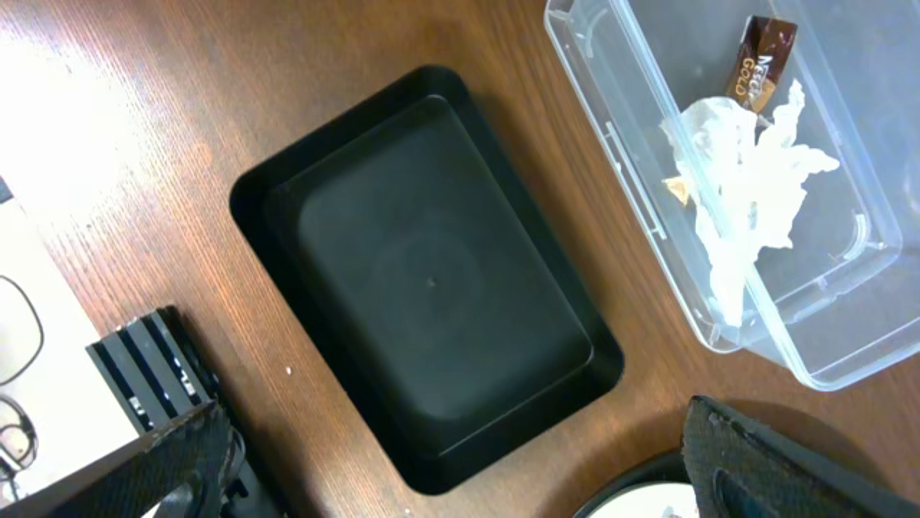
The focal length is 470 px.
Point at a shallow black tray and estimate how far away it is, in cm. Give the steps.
Location: (388, 216)
Edges: (331, 123), (525, 439)
Size in the image = sqrt((525 - 331)^2 + (439 - 123)^2) = 371 px
Real size ≈ 27.9 cm
Depth = focal length * real size / size in the image = 470 * 27.9 / 371 = 35.3 cm
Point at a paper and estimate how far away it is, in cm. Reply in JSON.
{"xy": [758, 171], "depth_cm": 33.9}
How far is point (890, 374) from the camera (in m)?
0.40
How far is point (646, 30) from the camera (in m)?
0.37
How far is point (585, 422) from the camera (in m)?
0.39
